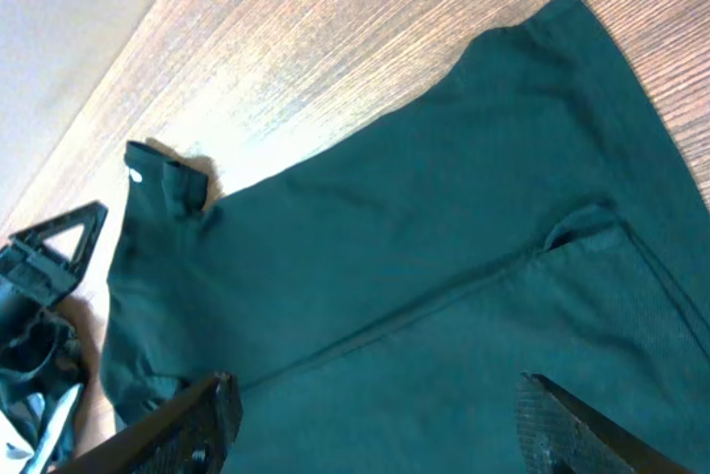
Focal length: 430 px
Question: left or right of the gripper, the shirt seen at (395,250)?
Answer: right

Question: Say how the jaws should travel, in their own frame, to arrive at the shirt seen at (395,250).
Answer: 1.1 cm right / 6.6 cm down / 20.2 cm forward

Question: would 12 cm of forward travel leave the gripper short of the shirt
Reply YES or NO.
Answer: YES

